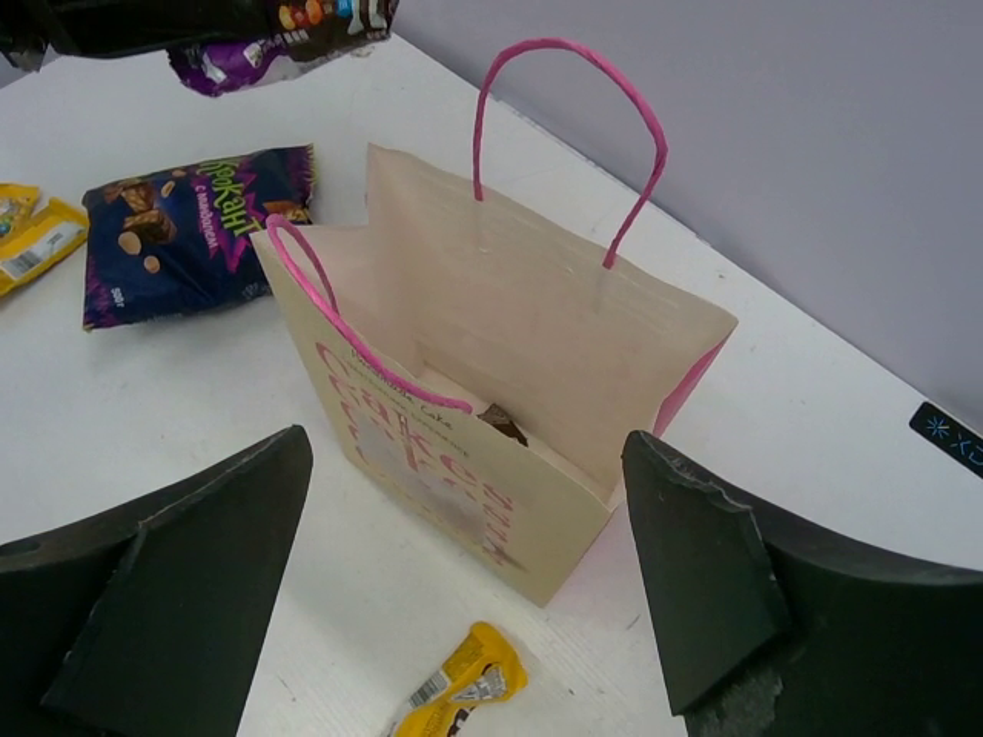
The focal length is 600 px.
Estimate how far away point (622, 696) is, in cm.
43.4
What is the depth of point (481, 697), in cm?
40.5
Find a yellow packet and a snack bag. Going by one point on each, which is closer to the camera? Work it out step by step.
Yellow packet: pixel (56, 231), depth ≈ 59.3 cm
Snack bag: pixel (172, 252), depth ≈ 53.1 cm
Comparison: 53.1 < 59.3
Closer: snack bag
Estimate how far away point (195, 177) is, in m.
0.554
